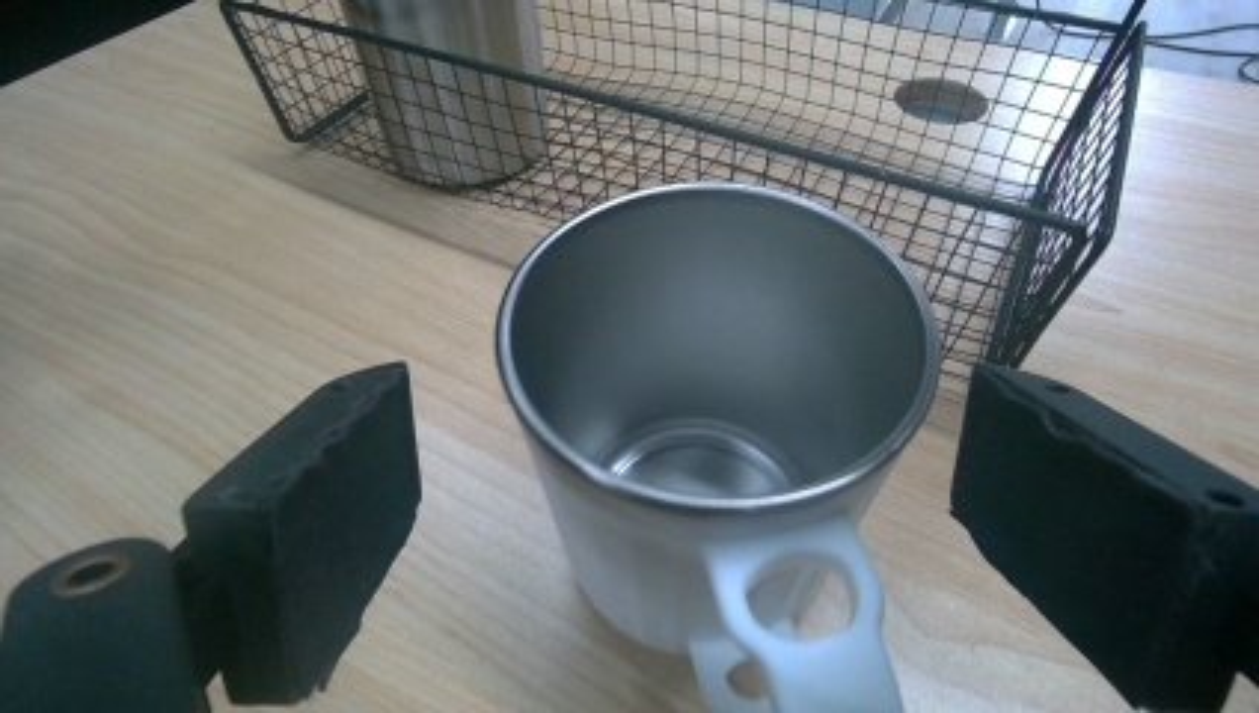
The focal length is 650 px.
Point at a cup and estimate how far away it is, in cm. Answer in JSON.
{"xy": [720, 337], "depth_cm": 19.0}
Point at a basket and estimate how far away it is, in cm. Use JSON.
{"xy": [936, 117], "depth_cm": 35.3}
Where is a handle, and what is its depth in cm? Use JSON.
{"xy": [826, 675], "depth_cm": 9.8}
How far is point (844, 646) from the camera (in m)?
0.099
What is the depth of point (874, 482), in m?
0.111
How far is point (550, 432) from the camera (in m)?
0.112
